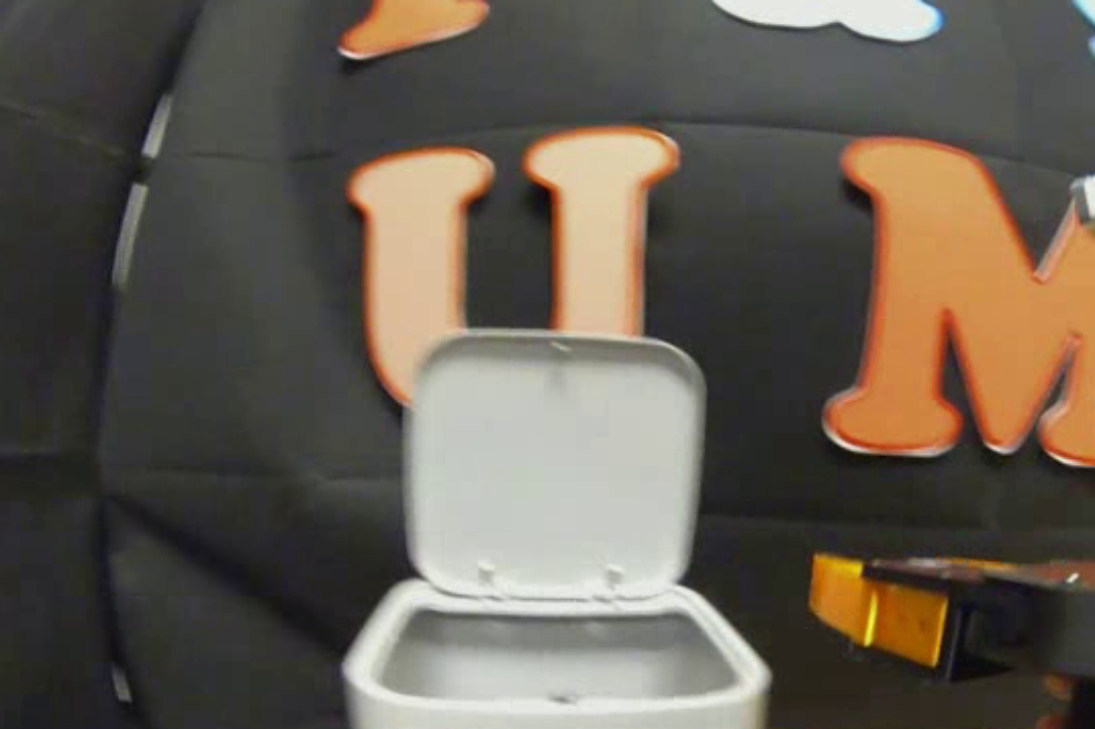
The lid lies at roughly 47.1 cm from the camera.
For the lid, the width is 21.9 cm.
